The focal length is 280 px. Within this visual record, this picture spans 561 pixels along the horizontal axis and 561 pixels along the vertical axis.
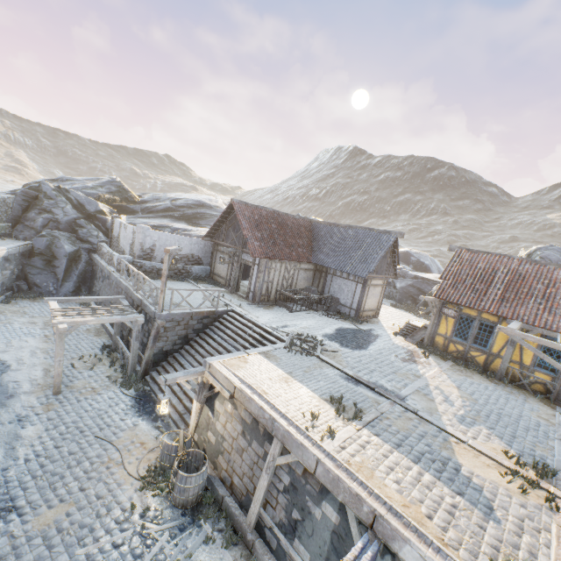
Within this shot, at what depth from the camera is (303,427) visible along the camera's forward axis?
727cm

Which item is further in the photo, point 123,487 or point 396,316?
point 396,316

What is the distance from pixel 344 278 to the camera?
19.0 metres

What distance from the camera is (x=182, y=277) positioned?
65.8 ft

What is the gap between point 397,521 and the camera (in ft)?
17.0

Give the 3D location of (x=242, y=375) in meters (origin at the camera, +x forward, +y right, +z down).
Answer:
(9.11, -1.24, 3.09)

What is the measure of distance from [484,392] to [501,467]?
5.05m

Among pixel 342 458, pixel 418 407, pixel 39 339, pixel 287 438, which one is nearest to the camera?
pixel 342 458

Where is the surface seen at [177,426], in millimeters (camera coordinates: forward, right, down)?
(10664, -3916, 5549)

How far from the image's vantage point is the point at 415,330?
1662 cm

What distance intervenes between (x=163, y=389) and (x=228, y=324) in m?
4.17

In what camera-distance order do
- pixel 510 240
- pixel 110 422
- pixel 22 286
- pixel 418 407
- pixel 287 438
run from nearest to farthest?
pixel 287 438 < pixel 418 407 < pixel 110 422 < pixel 22 286 < pixel 510 240

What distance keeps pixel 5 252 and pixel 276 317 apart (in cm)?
1791

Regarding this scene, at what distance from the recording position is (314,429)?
7250 mm

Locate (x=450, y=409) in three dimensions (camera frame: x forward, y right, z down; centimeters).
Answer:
(959, 583, 442)

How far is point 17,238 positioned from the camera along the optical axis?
21.2 m

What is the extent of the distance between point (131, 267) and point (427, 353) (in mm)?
16617

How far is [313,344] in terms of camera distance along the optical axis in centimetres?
1291

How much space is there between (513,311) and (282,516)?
512 inches

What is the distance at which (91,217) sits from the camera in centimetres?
2394

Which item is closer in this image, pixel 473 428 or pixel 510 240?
pixel 473 428

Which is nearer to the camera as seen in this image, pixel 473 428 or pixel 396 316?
pixel 473 428

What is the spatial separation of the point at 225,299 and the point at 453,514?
13849mm
